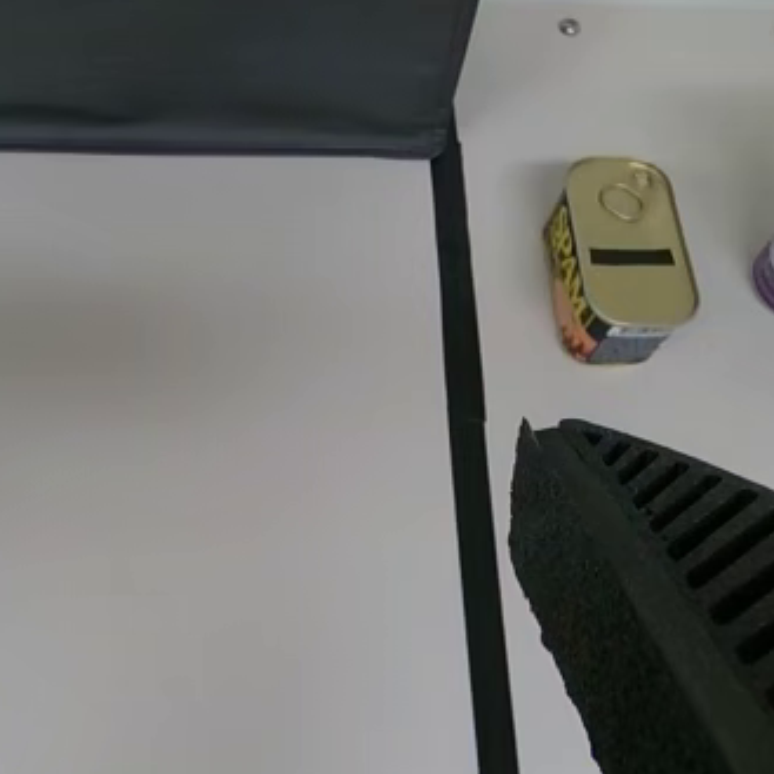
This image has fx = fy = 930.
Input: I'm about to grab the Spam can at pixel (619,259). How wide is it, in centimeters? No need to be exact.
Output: Around 7 centimeters, I'd say.
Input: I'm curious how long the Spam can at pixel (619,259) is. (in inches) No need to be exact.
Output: I make the Spam can at pixel (619,259) about 4 inches.
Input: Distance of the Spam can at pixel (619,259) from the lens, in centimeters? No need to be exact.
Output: About 46 centimeters.
